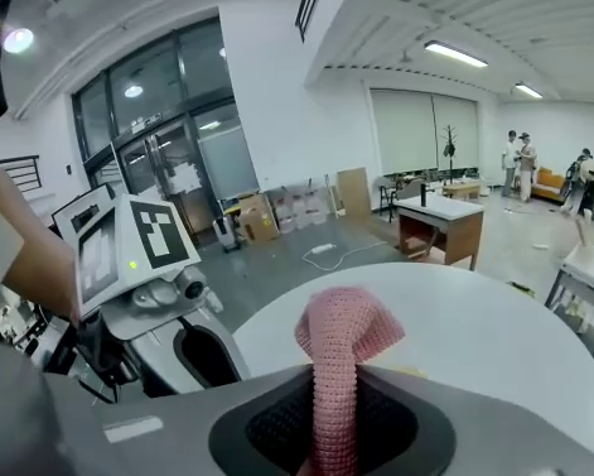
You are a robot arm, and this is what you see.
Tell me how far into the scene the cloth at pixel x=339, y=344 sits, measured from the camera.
7cm
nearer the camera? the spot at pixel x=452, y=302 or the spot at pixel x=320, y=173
the spot at pixel x=452, y=302
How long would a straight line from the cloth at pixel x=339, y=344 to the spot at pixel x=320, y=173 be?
374cm
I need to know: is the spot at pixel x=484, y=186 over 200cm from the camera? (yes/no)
yes
